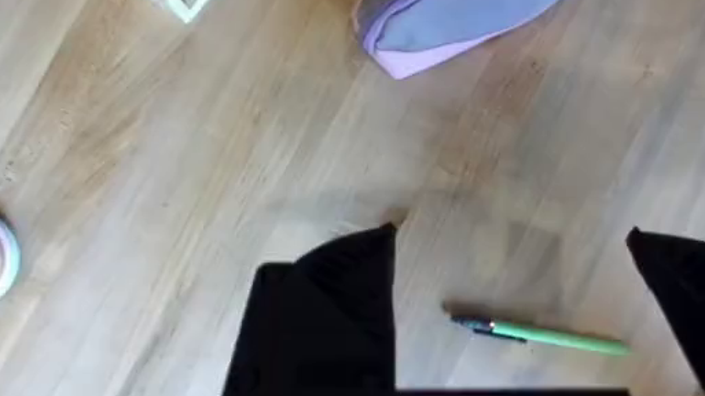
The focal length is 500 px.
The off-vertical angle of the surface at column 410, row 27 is 18 deg.
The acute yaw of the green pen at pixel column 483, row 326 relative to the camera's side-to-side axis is 10 deg.
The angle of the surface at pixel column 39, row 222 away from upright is 90 deg.
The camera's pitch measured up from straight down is 7 deg.
